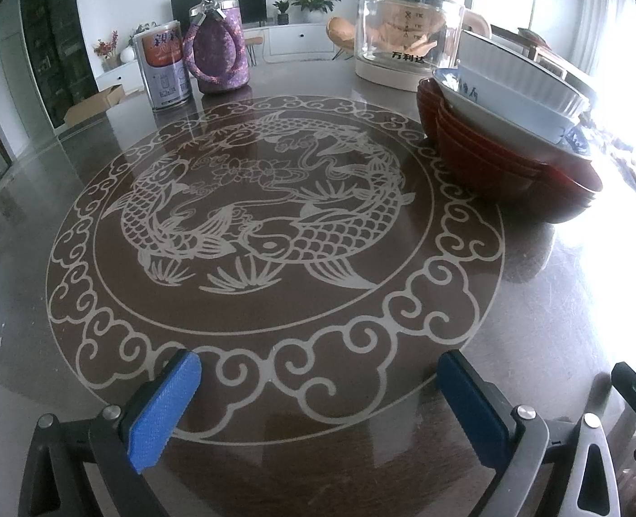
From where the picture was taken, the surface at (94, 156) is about 0.24 m away.
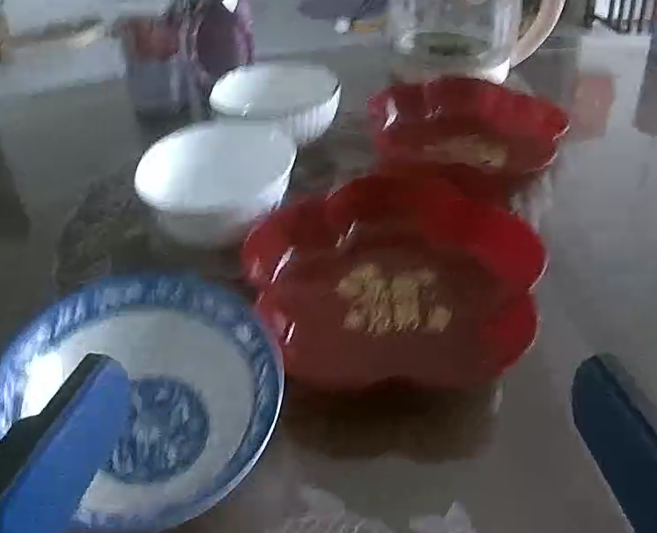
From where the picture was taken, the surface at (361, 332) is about 0.31 m away.
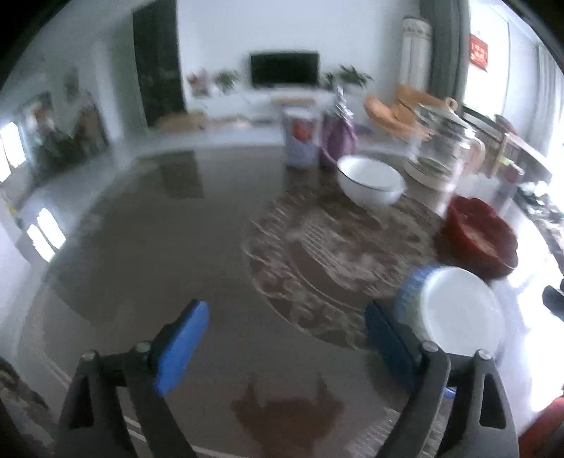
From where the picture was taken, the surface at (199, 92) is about 2.27 m away.
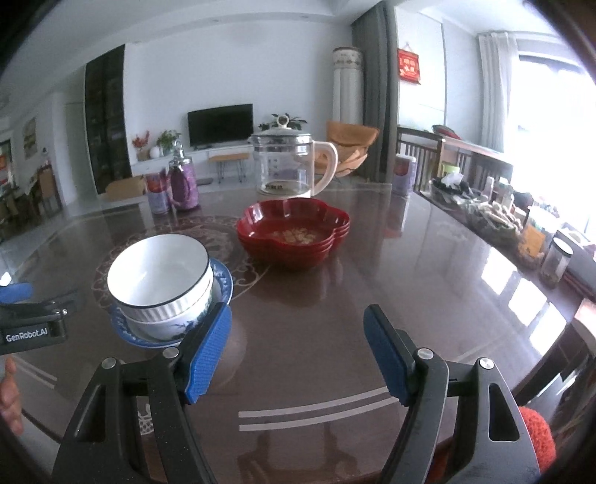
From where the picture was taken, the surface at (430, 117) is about 2.03 m away.
